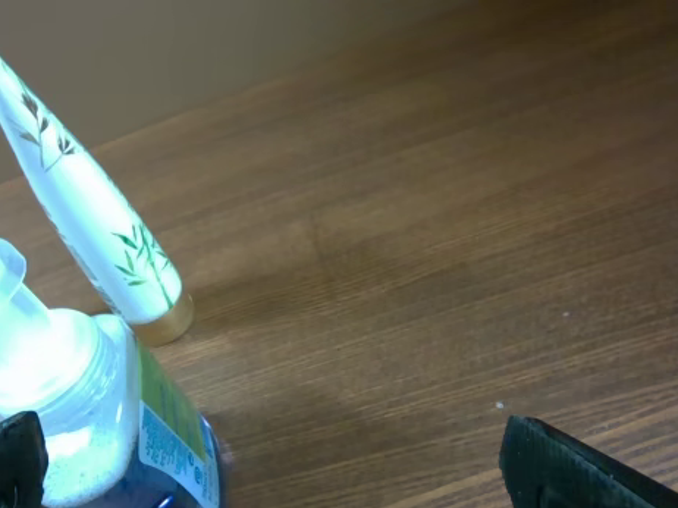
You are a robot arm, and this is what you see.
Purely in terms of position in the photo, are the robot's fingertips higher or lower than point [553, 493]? higher
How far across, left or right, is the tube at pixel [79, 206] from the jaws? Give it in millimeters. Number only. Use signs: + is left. 107
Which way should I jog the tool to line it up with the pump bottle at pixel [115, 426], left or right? left
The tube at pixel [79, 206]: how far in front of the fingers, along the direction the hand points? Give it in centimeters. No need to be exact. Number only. 16
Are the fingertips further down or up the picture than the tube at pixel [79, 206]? down
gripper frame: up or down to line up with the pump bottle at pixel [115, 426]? down
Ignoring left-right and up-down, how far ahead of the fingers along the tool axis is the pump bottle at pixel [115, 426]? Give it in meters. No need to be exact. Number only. 0.04
